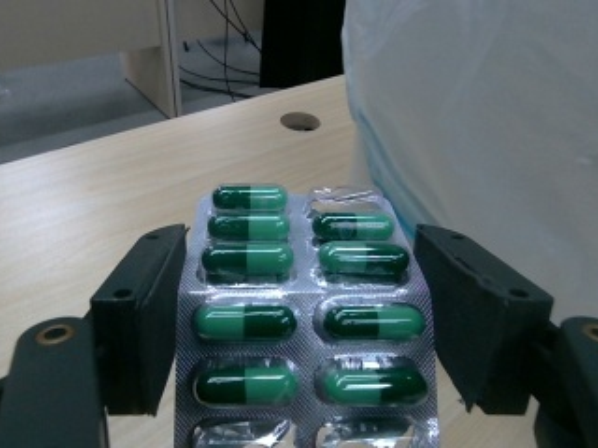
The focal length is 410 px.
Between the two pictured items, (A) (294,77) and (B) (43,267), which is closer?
(B) (43,267)

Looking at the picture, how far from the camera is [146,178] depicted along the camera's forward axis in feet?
1.230

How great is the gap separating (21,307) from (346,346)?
10.26 inches

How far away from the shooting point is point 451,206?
0.640 feet

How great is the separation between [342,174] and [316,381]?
13.76 inches

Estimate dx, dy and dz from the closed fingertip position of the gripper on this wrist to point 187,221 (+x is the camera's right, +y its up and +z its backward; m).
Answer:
(-0.096, 0.009, -0.224)

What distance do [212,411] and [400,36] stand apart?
15.4 centimetres

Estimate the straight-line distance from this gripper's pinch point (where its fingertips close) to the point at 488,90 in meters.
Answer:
0.097

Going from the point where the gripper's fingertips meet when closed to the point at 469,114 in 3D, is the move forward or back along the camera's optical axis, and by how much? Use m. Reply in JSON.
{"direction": "forward", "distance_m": 0.050}

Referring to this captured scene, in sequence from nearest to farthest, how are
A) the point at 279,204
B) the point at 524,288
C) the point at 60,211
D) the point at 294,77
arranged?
the point at 524,288, the point at 279,204, the point at 60,211, the point at 294,77

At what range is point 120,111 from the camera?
168.6 centimetres

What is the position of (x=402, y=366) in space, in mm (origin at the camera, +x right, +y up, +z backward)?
(21, -29, -84)

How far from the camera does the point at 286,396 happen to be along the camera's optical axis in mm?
79

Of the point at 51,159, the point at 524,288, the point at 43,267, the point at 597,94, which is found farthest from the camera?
the point at 51,159

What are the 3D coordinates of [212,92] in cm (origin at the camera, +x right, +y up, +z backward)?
(-40.5, 61.3, -185.2)

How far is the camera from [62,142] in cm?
146.6

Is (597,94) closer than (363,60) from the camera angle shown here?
Yes

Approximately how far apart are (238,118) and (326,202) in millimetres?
394

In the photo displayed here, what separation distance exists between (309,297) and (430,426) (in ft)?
0.117

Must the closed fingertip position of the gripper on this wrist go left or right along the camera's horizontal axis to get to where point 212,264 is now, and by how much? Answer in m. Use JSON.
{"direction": "left", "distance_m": 0.020}

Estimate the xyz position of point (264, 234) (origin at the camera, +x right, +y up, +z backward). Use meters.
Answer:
(-0.008, -0.002, -0.097)

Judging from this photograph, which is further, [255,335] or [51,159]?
[51,159]

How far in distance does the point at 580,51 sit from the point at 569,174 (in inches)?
1.73

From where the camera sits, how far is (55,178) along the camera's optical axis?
35.9 cm

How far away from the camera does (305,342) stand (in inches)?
3.31

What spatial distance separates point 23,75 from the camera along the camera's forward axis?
72.27 inches

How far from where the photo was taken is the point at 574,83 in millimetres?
135
